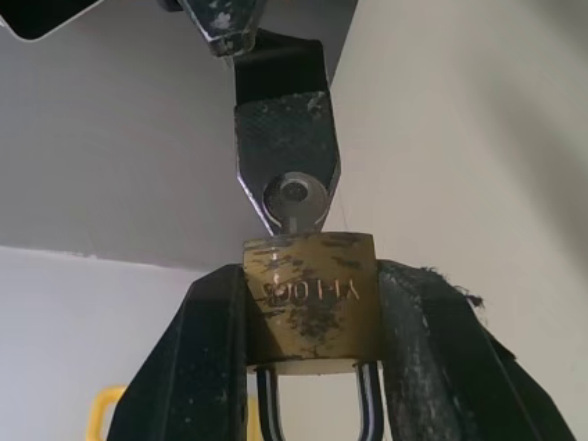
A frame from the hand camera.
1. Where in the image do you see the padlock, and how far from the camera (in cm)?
[312, 297], 9.3 centimeters
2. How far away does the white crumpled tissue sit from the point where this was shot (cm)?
I don't see the white crumpled tissue anywhere in the frame.
